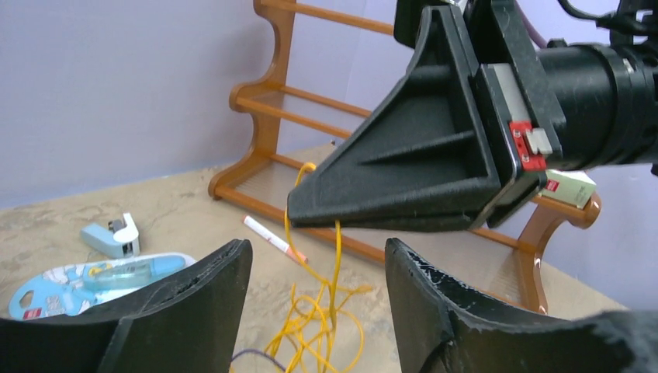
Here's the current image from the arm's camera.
Give the horizontal offset in the image from the fingertips to the small white box at pixel (569, 188). Give it in mm. No need to be exact.
280 to the right
Give the horizontal offset in the image from the fingertips to the white stapler at pixel (115, 241). Give it in mm. No need to be exact.
242 to the left
what's the forward distance to the small white box at pixel (569, 188) from the fingertips along the approach axis
Give it in mm. No need to be exact. Digits only.
176
How far must I push the gripper forward so the fingertips line up with the white stapler at pixel (115, 241) (mm)? No need to be exact. Digits only.
129
